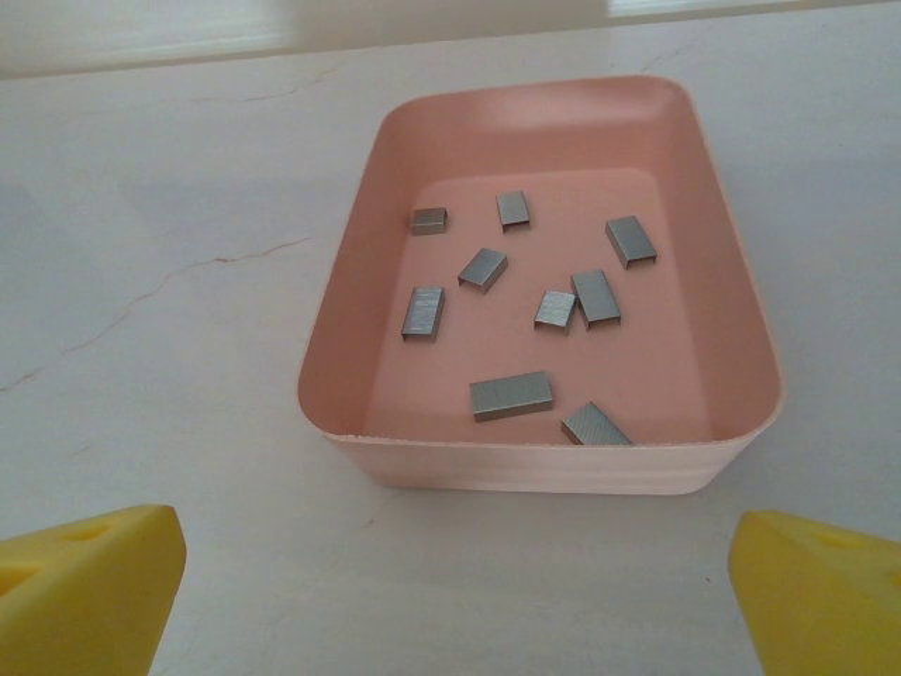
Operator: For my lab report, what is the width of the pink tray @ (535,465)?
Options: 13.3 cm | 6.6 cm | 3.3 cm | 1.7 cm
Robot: 13.3 cm
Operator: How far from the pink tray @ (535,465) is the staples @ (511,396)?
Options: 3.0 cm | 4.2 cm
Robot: 4.2 cm
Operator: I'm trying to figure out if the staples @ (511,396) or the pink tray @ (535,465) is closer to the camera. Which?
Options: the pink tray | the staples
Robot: the pink tray
